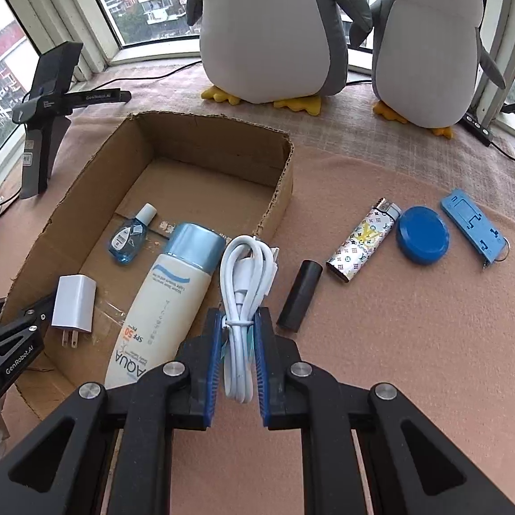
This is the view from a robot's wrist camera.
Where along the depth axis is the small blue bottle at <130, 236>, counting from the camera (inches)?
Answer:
Roughly 8.7 inches from the viewpoint.
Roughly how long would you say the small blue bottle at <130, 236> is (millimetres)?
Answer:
56 millimetres.
